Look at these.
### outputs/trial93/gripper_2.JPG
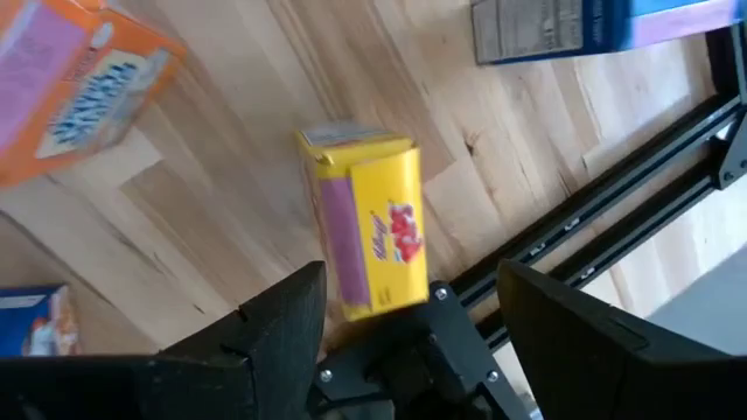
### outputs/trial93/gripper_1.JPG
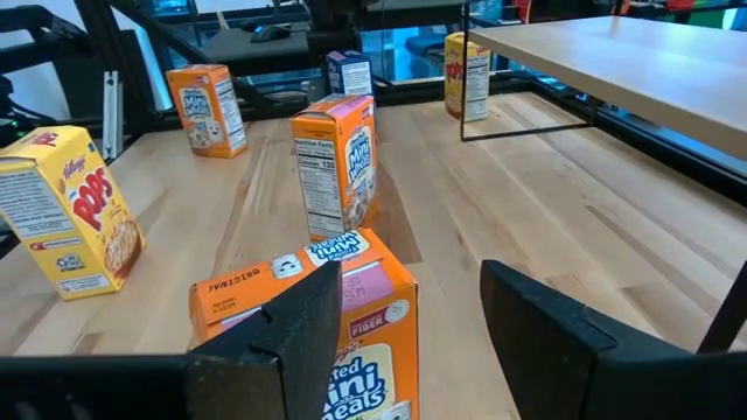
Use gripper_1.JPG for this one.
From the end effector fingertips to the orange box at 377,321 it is 3 centimeters.
